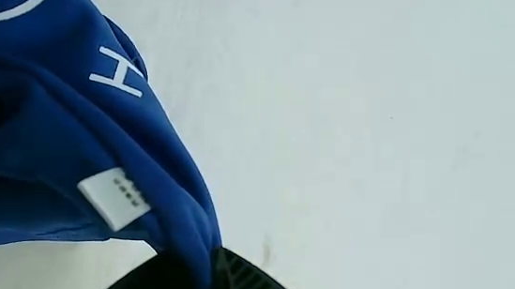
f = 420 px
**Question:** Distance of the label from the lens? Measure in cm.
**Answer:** 12.1

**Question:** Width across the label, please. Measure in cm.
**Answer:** 1.7

